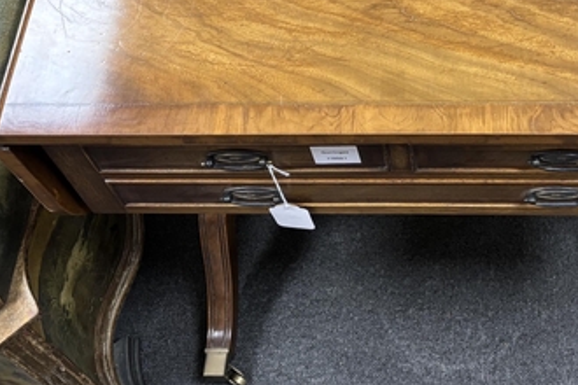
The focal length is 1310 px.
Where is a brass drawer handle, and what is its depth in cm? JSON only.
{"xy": [557, 196], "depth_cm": 118.9}
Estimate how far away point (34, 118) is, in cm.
110.6
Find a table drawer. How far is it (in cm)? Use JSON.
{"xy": [408, 195], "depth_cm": 120.3}
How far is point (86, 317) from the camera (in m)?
1.437
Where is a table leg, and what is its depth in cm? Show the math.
Position in the image: (219, 296)
Edge pixels: (218, 214), (225, 380)
Apparent size = √((225 - 218)² + (380 - 214)²) = 166 px
True size ≈ 19.1 cm
Distance from the camera = focal length × true size / apparent size = 1310 × 19.1 / 166 = 150.7 cm
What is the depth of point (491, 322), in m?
1.543
